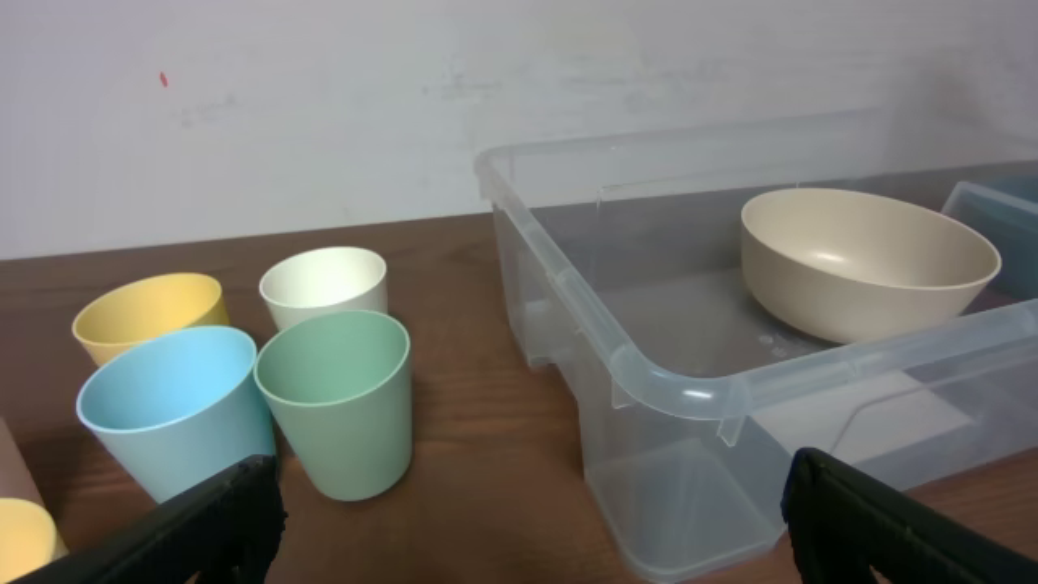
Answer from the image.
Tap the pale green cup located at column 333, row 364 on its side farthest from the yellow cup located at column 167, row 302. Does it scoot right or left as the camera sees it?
Left
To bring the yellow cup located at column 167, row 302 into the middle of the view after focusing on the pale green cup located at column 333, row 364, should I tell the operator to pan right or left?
Left
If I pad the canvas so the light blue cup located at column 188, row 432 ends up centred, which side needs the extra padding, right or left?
Left
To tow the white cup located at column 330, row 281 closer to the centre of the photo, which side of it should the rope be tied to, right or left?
Right
